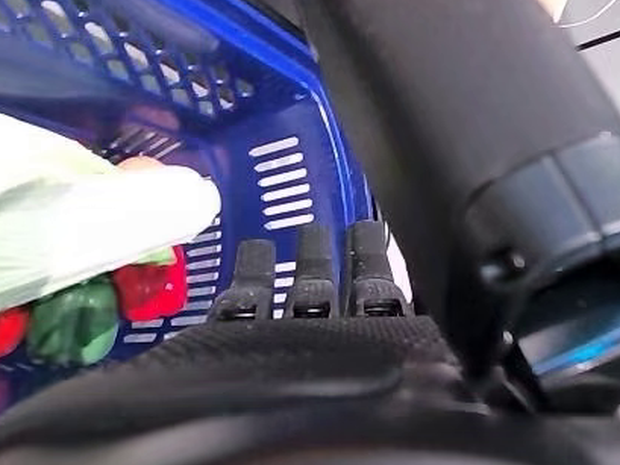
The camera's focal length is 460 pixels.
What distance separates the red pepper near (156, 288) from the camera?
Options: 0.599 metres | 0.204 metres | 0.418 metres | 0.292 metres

0.418 metres

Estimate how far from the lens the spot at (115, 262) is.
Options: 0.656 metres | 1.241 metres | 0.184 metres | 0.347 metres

0.347 metres

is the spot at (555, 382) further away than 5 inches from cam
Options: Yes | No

No

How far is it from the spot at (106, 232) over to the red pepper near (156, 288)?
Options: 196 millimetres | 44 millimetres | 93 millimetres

93 millimetres

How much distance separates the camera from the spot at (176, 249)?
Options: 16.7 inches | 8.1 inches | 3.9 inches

16.7 inches

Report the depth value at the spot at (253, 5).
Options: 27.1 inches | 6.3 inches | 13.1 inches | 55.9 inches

13.1 inches

